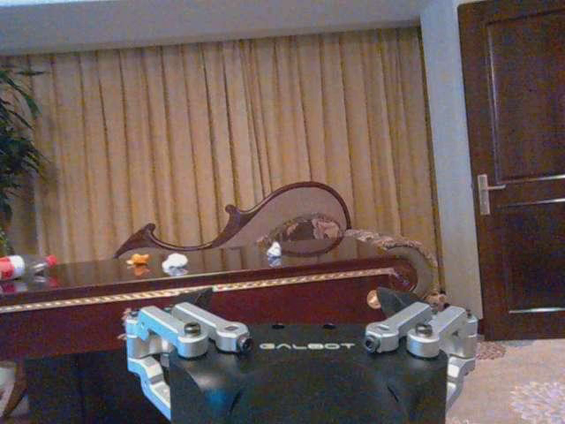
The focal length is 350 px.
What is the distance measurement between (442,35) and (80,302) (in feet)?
8.319

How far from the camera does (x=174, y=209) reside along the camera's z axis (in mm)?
2834

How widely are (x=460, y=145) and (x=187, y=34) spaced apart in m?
2.123

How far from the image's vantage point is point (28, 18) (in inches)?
85.46

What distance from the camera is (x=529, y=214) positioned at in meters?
1.976

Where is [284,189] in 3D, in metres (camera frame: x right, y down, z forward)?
(0.040, -0.170, 2.377)

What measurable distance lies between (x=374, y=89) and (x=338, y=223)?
1437 mm

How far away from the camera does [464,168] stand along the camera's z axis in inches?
84.64

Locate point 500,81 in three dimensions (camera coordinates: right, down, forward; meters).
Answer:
(1.281, -0.769, 1.985)

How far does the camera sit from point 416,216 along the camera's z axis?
2.960 m

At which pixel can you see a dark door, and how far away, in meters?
[522,168], 1.977 meters

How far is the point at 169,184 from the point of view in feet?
9.258

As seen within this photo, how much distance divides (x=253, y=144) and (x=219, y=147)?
0.282 m

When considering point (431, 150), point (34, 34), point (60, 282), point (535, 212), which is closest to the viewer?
point (60, 282)

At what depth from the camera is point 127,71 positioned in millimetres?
2810

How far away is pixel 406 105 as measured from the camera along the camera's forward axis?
2944 millimetres

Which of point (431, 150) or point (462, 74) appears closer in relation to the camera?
point (462, 74)

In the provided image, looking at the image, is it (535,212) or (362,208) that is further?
(362,208)
